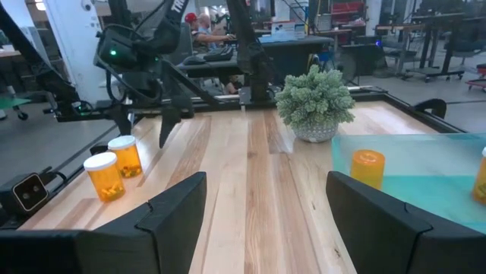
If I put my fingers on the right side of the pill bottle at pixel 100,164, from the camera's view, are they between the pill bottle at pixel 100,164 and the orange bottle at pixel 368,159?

yes

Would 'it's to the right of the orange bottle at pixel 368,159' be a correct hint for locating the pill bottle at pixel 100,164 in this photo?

no

